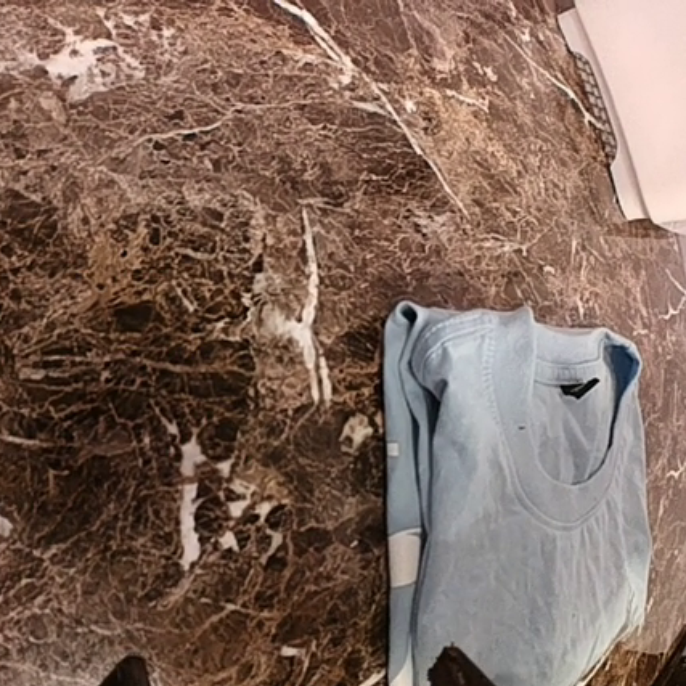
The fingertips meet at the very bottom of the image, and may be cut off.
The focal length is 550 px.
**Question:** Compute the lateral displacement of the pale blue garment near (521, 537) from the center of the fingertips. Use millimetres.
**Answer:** 105 millimetres right.

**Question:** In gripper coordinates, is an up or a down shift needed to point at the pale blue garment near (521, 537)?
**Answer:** Down.

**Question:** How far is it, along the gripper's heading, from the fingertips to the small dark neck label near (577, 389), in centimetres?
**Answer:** 17.6 centimetres.

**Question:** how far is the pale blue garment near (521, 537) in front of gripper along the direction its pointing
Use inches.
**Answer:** 4.6 inches.

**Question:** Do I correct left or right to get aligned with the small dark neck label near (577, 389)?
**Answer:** Right.

